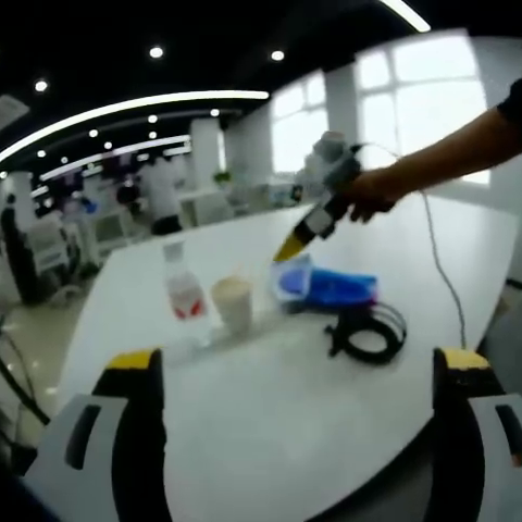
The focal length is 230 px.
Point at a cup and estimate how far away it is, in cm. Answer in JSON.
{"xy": [232, 293], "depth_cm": 34.9}
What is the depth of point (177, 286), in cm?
29.2
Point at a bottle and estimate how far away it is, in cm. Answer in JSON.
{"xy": [185, 294], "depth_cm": 29.7}
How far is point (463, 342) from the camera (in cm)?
28.7
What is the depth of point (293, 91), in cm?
356.2
